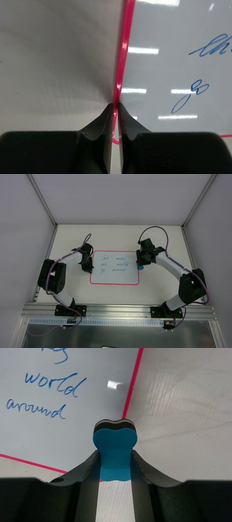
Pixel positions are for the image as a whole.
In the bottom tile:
Input: Depth reading at point <159, 413>? Tell me briefly.
Output: Its depth is about 209 mm.
Input: Is point <74, 398> further back in the scene than the blue eraser at <115, 443>? Return a boolean.
Output: True
Input: How far back from the lens is the whiteboard at <79, 438>? Tell me briefly.
Output: The depth is 242 mm.
Input: What is the distance between the camera and point <169, 425>? Tell me briefly.
Output: Roughly 214 mm from the viewpoint.
